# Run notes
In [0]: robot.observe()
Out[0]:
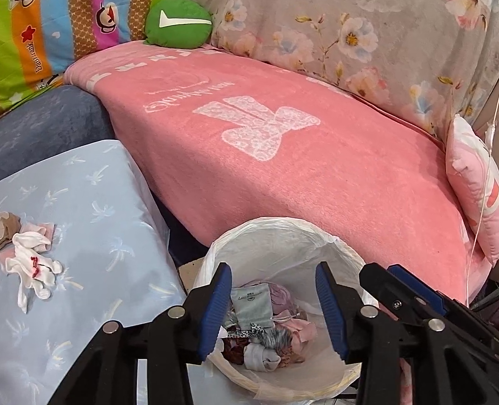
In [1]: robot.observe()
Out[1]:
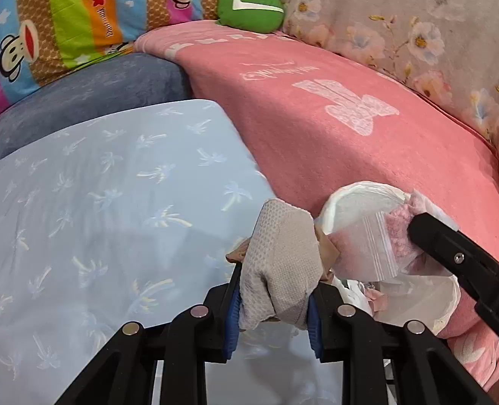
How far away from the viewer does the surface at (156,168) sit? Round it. approx. 13 inches
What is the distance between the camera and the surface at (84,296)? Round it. approx. 8 inches
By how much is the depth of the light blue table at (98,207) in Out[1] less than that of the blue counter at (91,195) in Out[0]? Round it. 2 inches
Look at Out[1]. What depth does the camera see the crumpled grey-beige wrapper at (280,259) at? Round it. approx. 4 inches
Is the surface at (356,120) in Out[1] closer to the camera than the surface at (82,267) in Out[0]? no
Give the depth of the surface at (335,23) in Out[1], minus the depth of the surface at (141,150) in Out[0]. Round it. 10 inches
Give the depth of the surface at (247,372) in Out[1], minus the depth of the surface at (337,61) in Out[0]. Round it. -22 inches
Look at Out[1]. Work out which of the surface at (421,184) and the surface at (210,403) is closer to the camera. the surface at (210,403)
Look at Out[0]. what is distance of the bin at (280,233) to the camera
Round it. approx. 14 inches
